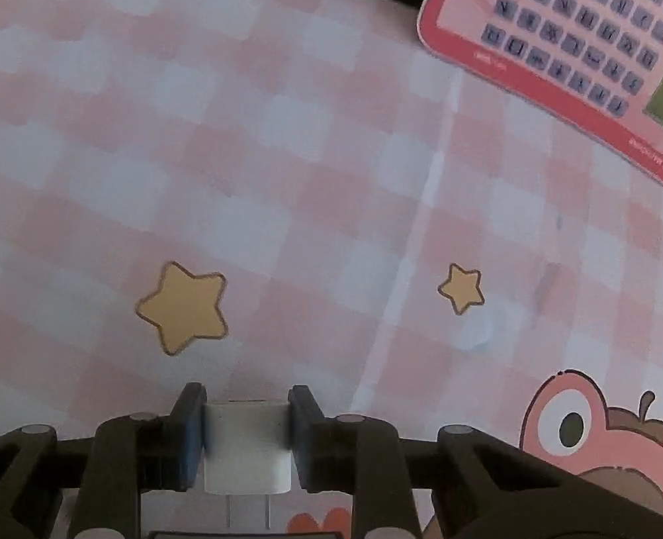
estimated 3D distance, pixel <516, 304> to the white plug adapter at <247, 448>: 13 centimeters
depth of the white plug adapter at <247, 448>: 12 centimeters
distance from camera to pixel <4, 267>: 17 centimeters
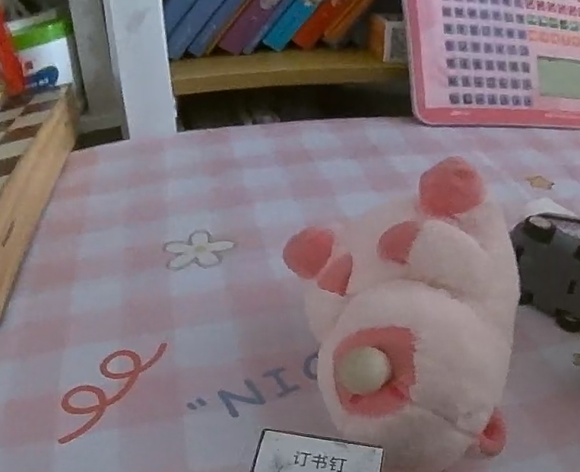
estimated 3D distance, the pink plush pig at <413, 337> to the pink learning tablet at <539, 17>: 44 centimeters
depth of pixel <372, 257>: 19 centimeters
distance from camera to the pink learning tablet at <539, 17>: 48 centimeters
